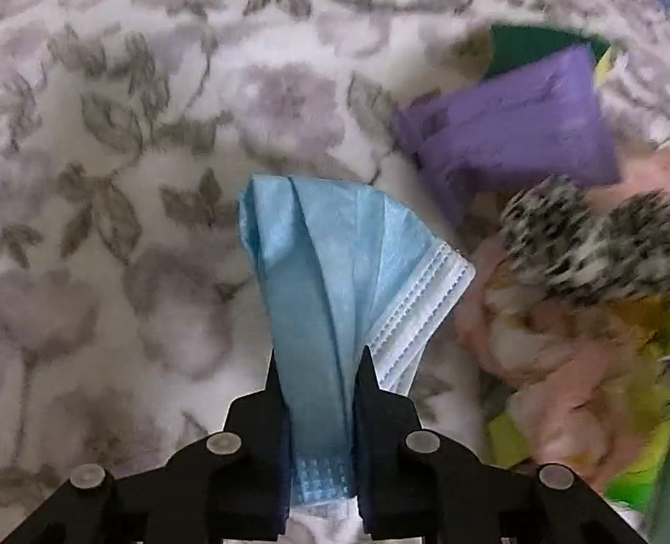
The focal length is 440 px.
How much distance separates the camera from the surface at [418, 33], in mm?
239 millimeters
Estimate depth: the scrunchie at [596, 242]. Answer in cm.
13.1 centimeters
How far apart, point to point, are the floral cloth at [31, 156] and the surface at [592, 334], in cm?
28.7 centimeters
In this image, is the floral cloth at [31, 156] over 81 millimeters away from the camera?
yes
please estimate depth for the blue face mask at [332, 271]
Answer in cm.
11.3 centimeters
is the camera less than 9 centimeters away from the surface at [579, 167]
no
